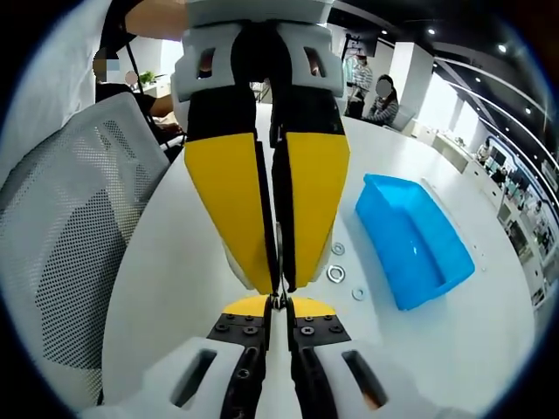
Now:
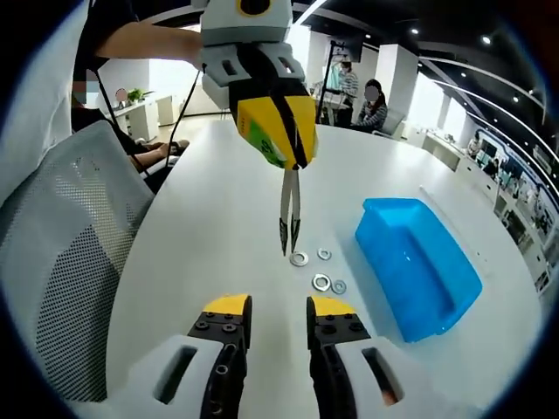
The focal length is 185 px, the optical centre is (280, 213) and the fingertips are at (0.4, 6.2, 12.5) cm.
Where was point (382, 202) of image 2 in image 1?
[382, 179]
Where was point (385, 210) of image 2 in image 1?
[385, 187]
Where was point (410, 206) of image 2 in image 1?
[409, 187]
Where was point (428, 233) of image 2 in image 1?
[425, 215]
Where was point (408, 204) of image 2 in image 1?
[407, 185]
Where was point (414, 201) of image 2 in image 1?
[413, 183]
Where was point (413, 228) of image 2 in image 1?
[412, 210]
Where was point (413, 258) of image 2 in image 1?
[409, 235]
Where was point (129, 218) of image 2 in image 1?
[145, 184]
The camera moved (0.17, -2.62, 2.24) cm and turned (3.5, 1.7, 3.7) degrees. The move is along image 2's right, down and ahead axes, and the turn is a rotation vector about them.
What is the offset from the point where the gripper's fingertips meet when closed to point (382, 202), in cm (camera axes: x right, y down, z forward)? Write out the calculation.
Same point in image 1: (382, 179)
Lens distortion: too large to triangulate
Estimated depth ~ 20.0 cm
Right of the camera ~ 12.3 cm
Down from the camera ~ -1.4 cm
Offset = (right, down, depth) - fingertips = (12.3, -1.4, 20.0) - (0.4, 6.2, 12.5) = (11.9, -7.6, 7.5) cm
Between the fingers? no
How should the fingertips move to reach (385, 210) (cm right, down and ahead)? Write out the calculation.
Same point in image 1: (385, 187)
Lens distortion: too large to triangulate
Estimated depth ~ 20.8 cm
Right of the camera ~ 13.3 cm
Down from the camera ~ -0.4 cm
Offset = (right, down, depth) - fingertips = (13.3, -0.4, 20.8) - (0.4, 6.2, 12.5) = (12.9, -6.6, 8.3) cm
Between the fingers? no
